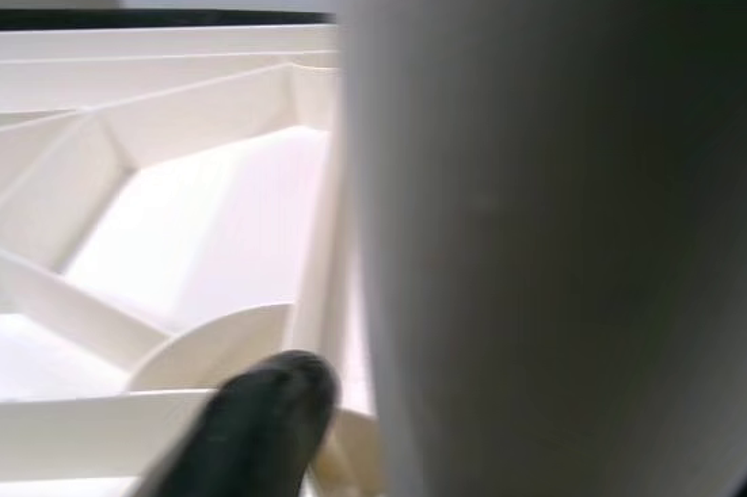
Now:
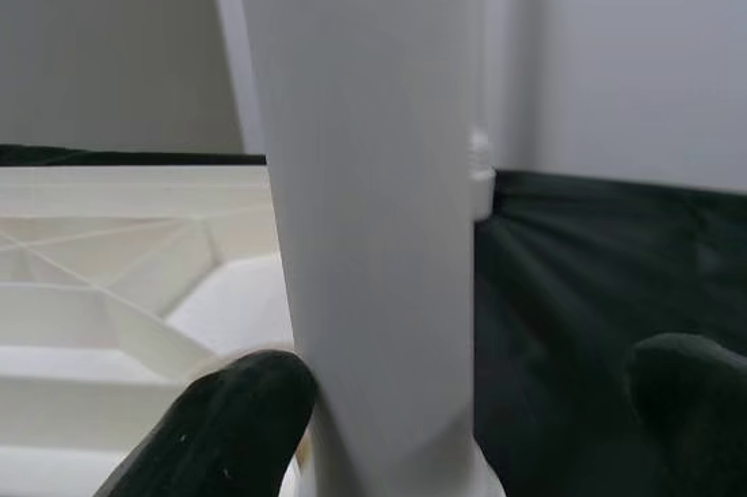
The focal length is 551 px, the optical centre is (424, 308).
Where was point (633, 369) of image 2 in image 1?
on the gripper
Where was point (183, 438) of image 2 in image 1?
on the gripper
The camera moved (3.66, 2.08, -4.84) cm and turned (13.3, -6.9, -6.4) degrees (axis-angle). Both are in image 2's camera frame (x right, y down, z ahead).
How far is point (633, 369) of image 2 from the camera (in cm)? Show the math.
Same point in image 1: it moves with the camera, so can't triangulate
Estimated depth: about 9.9 cm
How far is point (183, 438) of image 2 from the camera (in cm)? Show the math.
Same point in image 1: it moves with the camera, so can't triangulate
Estimated depth: about 6.5 cm
